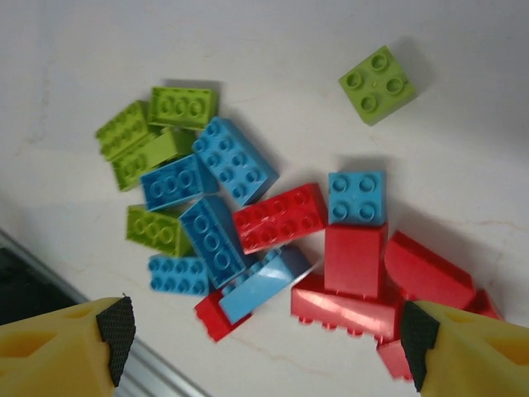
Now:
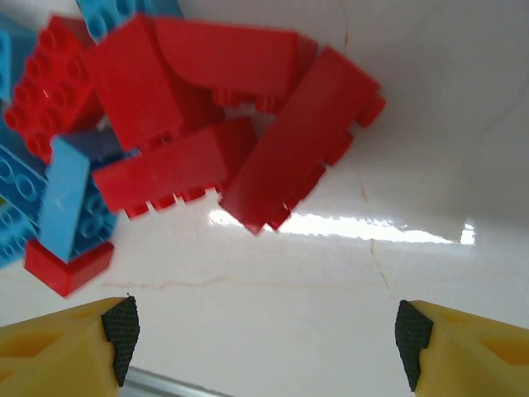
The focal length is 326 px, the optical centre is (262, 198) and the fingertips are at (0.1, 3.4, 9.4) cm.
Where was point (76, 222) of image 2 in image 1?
[255, 306]
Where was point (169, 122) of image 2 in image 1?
[364, 290]
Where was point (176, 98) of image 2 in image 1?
[377, 282]
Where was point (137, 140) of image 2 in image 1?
[337, 287]
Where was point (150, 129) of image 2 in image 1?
[350, 287]
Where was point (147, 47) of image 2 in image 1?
[375, 249]
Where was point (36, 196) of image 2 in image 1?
[226, 268]
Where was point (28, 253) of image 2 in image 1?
[203, 302]
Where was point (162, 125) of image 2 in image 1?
[359, 289]
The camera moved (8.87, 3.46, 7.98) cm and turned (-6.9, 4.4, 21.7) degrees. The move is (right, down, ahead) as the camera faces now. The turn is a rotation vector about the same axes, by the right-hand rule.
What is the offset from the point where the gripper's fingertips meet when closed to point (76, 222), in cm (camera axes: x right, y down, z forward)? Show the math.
Match in image 1: (255, 306)
Lens distortion: small
Corrected for the turn = (255, 306) rotated by (6.9, -4.4, -21.7) degrees = (263, 265)
Disparity in x = 263 − 76 = 187 px
Pixels from centre = 263 − 262 = 1 px
Depth = (focal length × move right − pixels from centre × move ahead) / disparity = (326 × 8.87 − 1 × 7.98) / 187 = (2891.62 − 7.98) / 187 = 2883.64 / 187 = 15.4 cm
Right of the camera = (x − centre x) × depth / focal length = (76 − 262) × 15.4 / 326 = -8.8 cm
Down from the camera = (y − centre y) × depth / focal length = (222 − 198) × 15.4 / 326 = 1.1 cm
Offset = (right, down, depth) − fingertips = (-8.8, 1.1, 15.4) − (0.1, 3.4, 9.4) = (-8.9, -2.3, 6.0) cm
Would closing now pinch that exact spot? no
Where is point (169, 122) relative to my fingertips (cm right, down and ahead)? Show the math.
Match in image 1: (364, 290)
Lens distortion: small
Corrected for the turn = (364, 290) rotated by (6.9, -4.4, -21.7) degrees = (354, 211)
Disparity in x = 354 − 169 = 185 px
Pixels from centre = 354 − 262 = 92 px
Depth = (focal length × move right − pixels from centre × move ahead) / disparity = (326 × 8.87 − 92 × 7.98) / 185 = (2891.62 − 734.16) / 185 = 2157.46 / 185 = 11.7 cm
Right of the camera = (x − centre x) × depth / focal length = (169 − 262) × 11.7 / 326 = -3.3 cm
Down from the camera = (y − centre y) × depth / focal length = (122 − 198) × 11.7 / 326 = -2.7 cm
Offset = (right, down, depth) − fingertips = (-3.3, -2.7, 11.7) − (0.1, 3.4, 9.4) = (-3.4, -6.1, 2.3) cm
Would closing now pinch that exact spot? no
